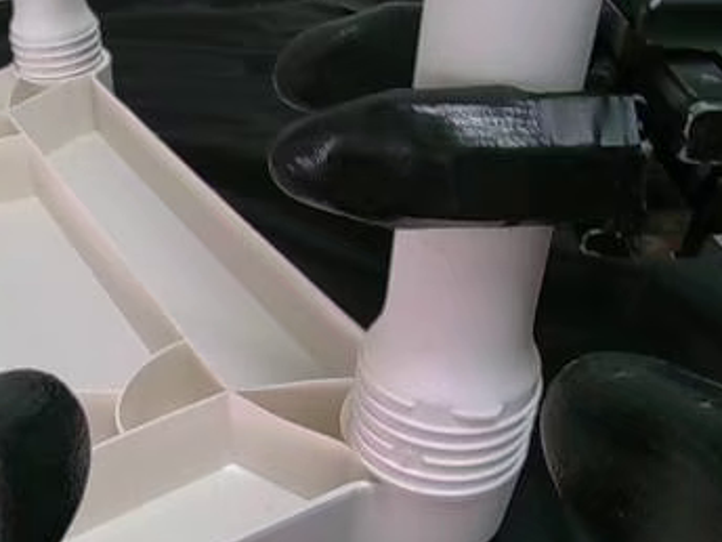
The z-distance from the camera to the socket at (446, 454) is 0.203 meters.
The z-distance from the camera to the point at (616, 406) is 0.089 meters.
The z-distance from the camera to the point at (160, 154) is 0.326 meters.
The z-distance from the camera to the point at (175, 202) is 0.317 meters.
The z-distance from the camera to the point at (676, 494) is 0.079 meters.
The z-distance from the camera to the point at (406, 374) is 0.208 meters.
